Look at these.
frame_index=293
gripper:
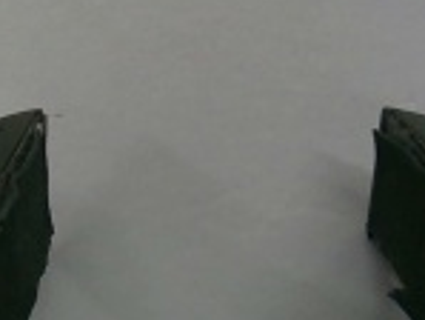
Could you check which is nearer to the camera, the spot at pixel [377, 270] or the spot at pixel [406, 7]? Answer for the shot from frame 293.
The spot at pixel [377, 270] is closer.
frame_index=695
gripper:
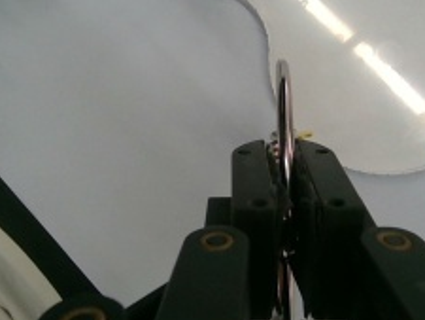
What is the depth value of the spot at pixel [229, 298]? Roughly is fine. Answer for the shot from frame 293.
Approximately 0.11 m.
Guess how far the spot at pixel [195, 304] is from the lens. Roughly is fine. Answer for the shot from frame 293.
Depth: 0.11 m.
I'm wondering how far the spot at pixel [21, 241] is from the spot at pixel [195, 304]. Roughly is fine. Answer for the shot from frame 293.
Straight line: 0.04 m.
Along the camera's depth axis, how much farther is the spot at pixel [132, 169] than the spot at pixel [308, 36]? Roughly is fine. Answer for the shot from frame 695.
Estimated 0.05 m.
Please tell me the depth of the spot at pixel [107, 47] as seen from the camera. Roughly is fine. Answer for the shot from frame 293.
The spot at pixel [107, 47] sits about 0.13 m away.
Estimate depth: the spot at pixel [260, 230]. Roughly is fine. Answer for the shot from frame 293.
That's 0.11 m.
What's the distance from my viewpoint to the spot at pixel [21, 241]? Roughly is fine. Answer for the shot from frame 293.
I'd say 0.08 m.
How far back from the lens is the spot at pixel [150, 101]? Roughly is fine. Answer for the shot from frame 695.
The spot at pixel [150, 101] sits about 0.34 m away.
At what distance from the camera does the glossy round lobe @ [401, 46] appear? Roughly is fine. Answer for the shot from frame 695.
Maybe 0.28 m.
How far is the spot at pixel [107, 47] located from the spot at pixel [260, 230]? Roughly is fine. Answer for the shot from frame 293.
It comes to 0.05 m.
